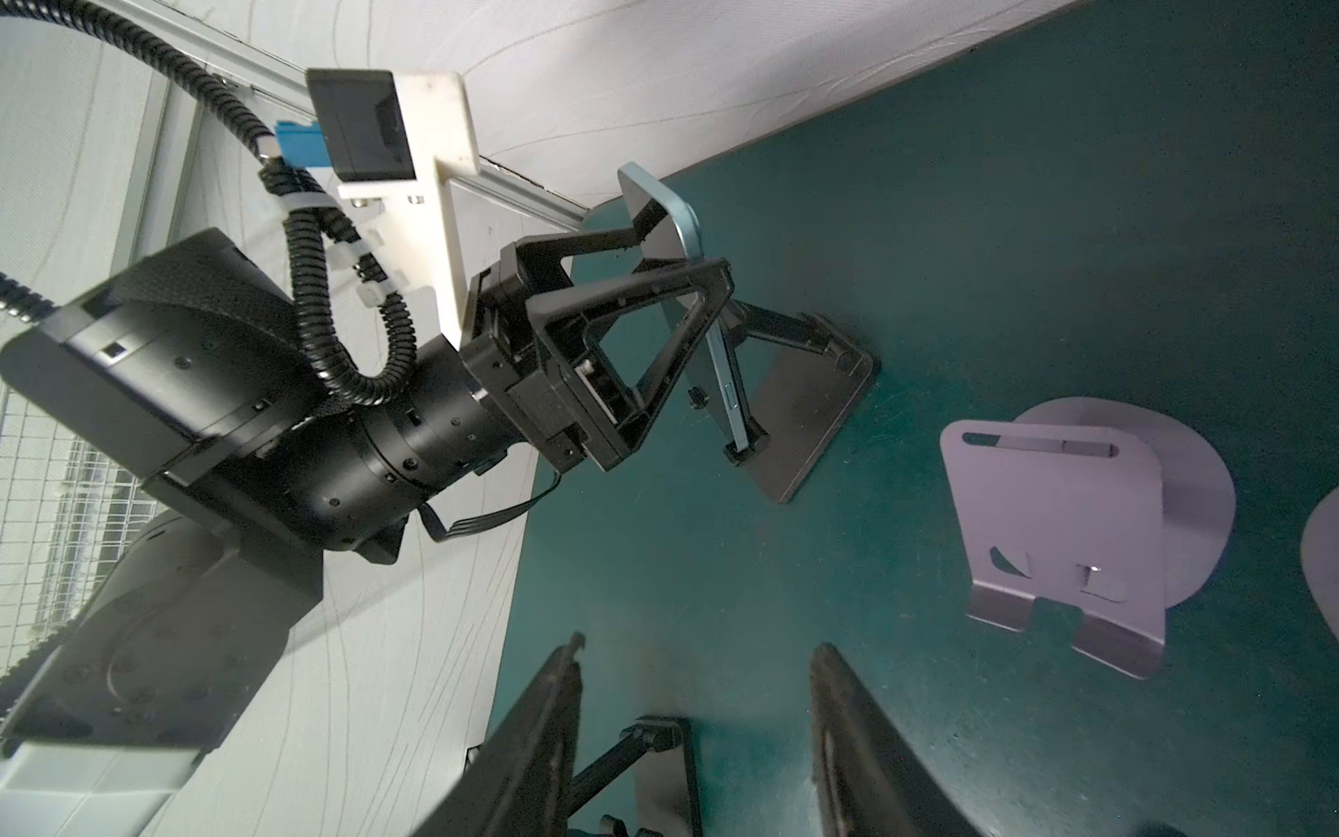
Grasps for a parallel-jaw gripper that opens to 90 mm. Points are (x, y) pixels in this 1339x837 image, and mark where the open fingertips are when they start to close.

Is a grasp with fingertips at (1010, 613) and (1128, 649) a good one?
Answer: No

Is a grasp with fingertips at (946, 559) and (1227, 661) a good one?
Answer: Yes

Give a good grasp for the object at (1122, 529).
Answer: [[937, 518], [1223, 574]]

